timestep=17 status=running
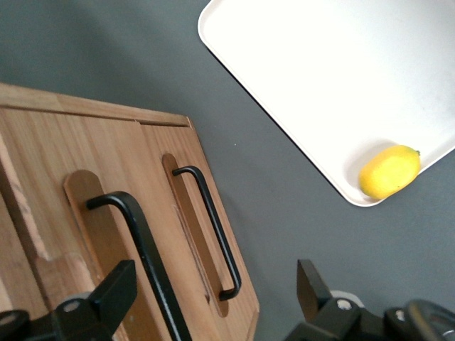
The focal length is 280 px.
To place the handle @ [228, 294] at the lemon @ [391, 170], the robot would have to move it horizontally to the right in the image.
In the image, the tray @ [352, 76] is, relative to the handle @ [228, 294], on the right.
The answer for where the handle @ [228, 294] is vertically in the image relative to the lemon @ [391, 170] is down.
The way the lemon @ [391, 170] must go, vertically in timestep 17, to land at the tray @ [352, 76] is up.
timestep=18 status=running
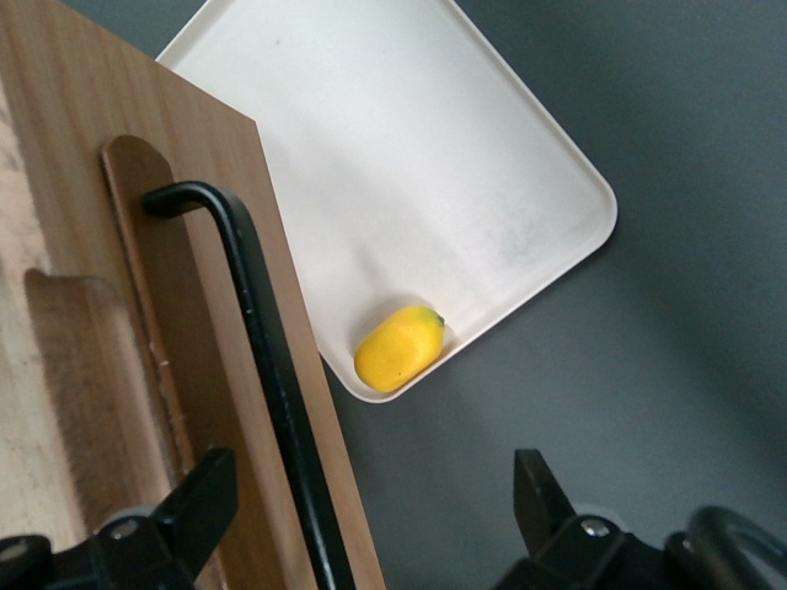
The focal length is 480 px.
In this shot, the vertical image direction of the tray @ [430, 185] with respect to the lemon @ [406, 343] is up.
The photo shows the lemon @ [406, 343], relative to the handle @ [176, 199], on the right.
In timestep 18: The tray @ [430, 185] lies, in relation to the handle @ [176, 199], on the right side of it in the image.
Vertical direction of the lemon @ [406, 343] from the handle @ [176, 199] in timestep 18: down
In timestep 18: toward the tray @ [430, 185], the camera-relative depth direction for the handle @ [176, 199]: farther
